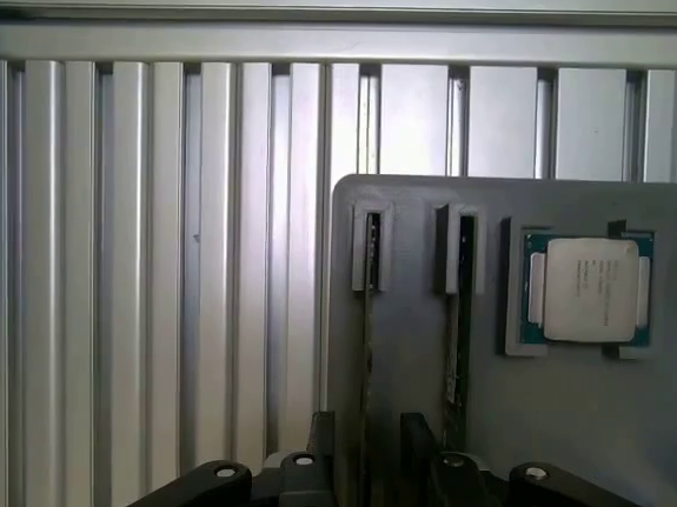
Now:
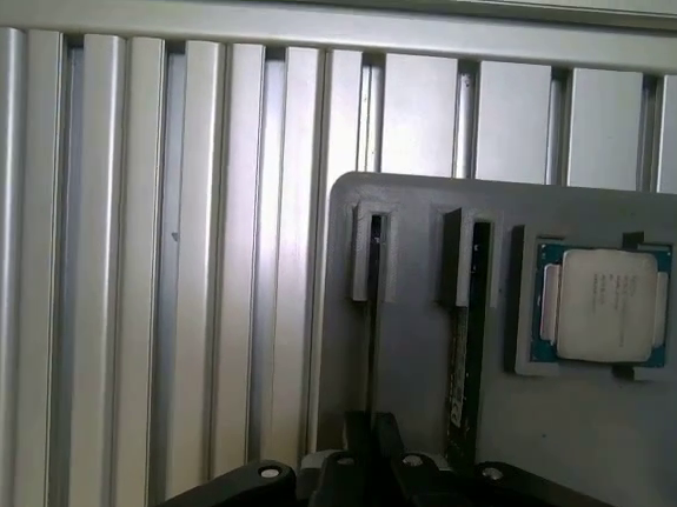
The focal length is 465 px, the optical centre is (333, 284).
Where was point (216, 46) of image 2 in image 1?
[227, 66]
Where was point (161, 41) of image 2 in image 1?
[180, 64]
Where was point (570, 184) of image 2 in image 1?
[557, 176]
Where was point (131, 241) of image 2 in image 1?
[158, 244]
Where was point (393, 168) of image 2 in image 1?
[391, 169]
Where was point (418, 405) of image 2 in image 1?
[418, 384]
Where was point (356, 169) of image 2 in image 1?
[356, 172]
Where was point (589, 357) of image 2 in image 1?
[574, 337]
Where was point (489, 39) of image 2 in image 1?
[478, 45]
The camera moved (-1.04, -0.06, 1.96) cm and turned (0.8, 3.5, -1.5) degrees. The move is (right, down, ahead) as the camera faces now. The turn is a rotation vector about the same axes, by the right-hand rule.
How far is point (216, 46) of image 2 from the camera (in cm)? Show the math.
In image 1: (227, 66)
Lens distortion: small
Without the rotation = (227, 66) rotated by (-0.8, -3.5, 1.5) degrees = (203, 67)
Shift in y = 67 - 46 = 21 px
Pixels from centre = 67 - 284 = -217 px
Depth = (focal length * move down - pixels from centre * move ahead) / shift = (465 * (-0.06) - (-217) * 1.96) / 21 = (-27.9 - (-425.32)) / 21 = 397.42 / 21 = 18.9 cm
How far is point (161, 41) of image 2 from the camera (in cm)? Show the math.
In image 1: (180, 64)
Lens distortion: small
Without the rotation = (180, 64) rotated by (-0.8, -3.5, 1.5) degrees = (155, 63)
Shift in y = 63 - 41 = 22 px
Pixels from centre = 63 - 284 = -221 px
Depth = (focal length * move down - pixels from centre * move ahead) / shift = (465 * (-0.06) - (-221) * 1.96) / 22 = (-27.9 - (-433.16)) / 22 = 405.26 / 22 = 18.4 cm
